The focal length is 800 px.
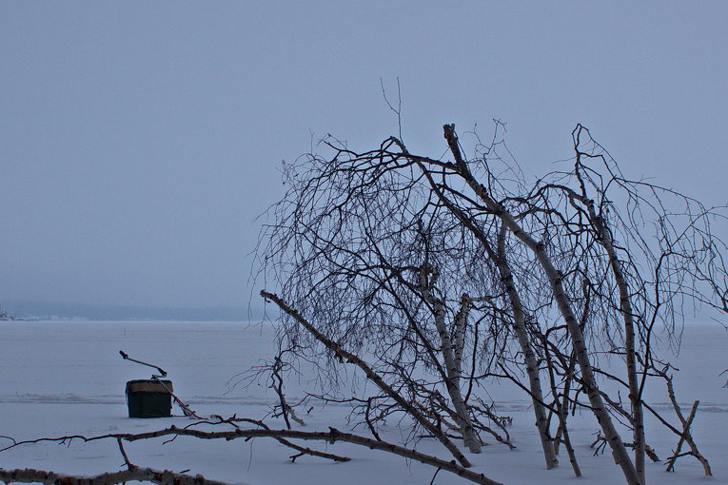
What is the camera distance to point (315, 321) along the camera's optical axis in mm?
6394

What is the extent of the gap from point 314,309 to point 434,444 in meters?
3.17

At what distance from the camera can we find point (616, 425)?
12.0 meters

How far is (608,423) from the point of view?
4.69 meters

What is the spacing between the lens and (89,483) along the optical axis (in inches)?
173

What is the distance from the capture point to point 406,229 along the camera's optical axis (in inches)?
196

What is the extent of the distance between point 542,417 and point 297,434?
89.0 inches

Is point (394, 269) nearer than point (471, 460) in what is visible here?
Yes

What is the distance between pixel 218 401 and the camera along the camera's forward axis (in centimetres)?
1500

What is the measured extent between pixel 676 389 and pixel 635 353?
14949 mm

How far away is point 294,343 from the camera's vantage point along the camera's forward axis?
251 inches

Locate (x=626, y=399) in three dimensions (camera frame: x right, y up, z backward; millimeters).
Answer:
(5587, -3354, -17170)

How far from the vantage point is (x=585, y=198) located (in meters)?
4.80

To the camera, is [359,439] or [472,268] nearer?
[359,439]

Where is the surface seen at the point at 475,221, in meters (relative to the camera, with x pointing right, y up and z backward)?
(0.71, 0.14, -5.13)

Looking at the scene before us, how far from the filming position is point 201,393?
1687 centimetres

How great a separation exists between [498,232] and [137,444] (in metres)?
4.84

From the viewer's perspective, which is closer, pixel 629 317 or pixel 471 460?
pixel 629 317

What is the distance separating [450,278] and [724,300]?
256cm

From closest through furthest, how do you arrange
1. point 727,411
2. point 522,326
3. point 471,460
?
point 522,326 < point 471,460 < point 727,411

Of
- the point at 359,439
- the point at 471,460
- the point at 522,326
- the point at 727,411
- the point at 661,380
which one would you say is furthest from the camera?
the point at 661,380

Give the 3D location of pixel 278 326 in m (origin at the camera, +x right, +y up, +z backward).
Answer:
(-0.73, -0.72, -6.83)

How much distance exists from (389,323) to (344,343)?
0.42m
